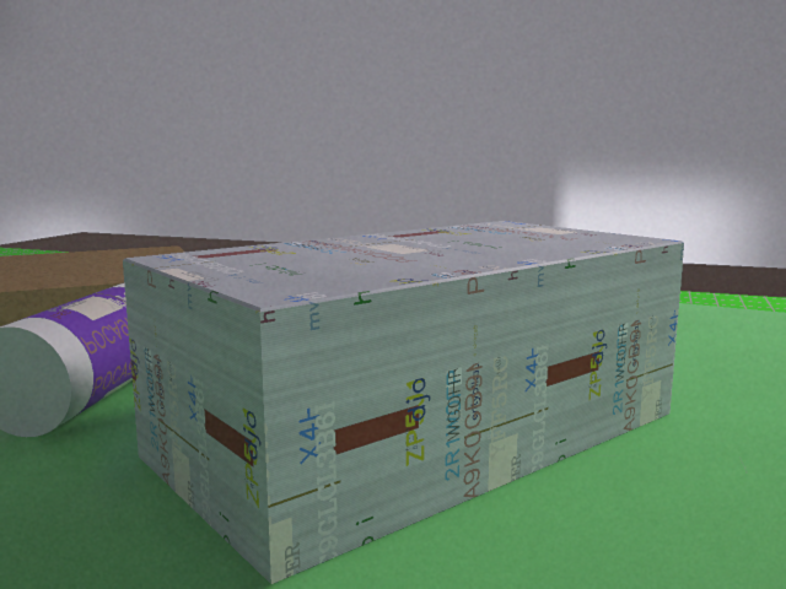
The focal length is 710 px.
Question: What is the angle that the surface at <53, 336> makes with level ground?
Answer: 37 deg

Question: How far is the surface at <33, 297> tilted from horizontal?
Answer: 90 deg

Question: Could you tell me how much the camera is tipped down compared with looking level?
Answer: 12 deg

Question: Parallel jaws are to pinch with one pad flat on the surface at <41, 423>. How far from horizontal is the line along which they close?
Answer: 0 deg

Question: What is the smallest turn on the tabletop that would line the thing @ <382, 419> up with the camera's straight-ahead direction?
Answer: 51 deg

